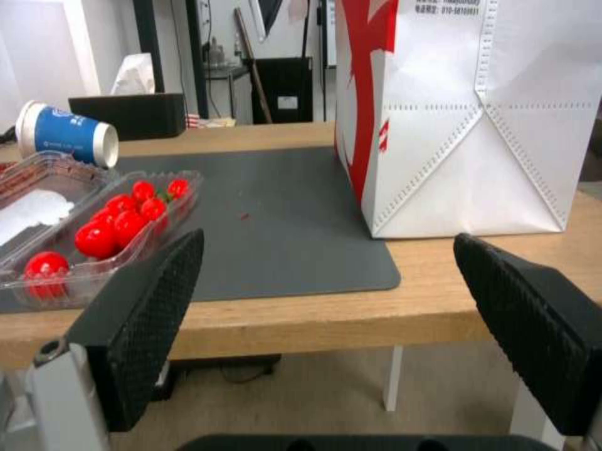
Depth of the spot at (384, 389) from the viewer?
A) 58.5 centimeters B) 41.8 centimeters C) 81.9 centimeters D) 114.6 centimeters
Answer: D)
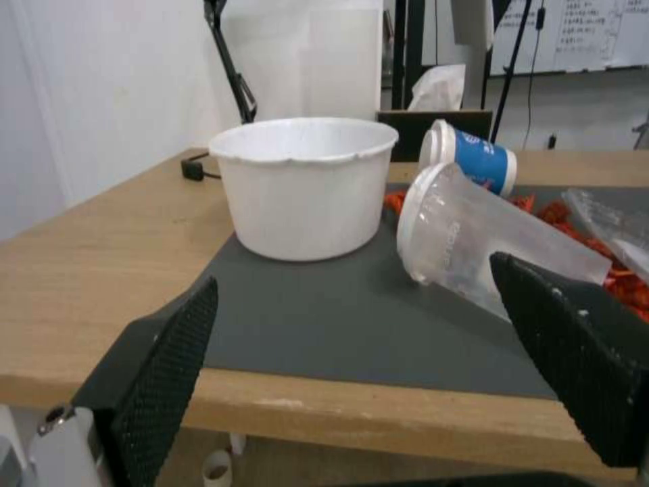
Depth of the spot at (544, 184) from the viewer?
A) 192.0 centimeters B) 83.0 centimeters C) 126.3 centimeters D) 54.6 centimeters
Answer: D)
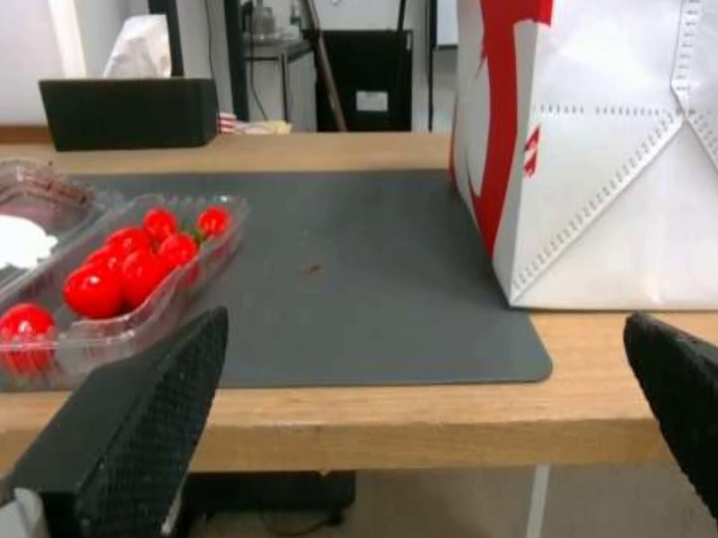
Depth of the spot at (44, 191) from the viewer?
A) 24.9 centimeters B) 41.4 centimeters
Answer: B)
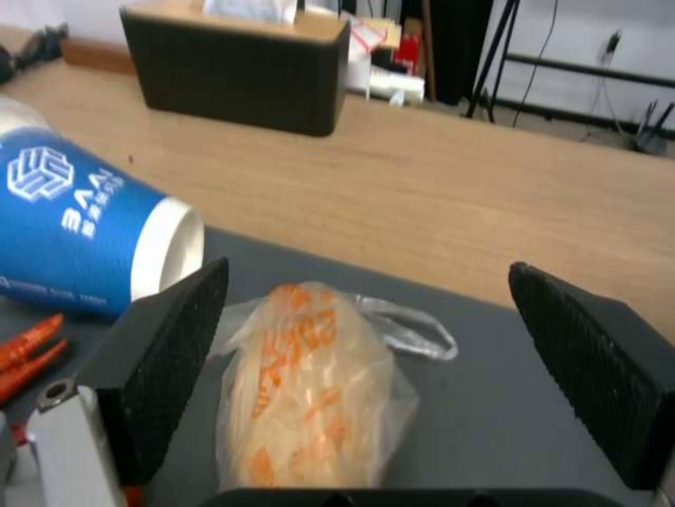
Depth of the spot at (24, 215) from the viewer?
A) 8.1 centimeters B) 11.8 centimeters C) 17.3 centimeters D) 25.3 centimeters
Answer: C)
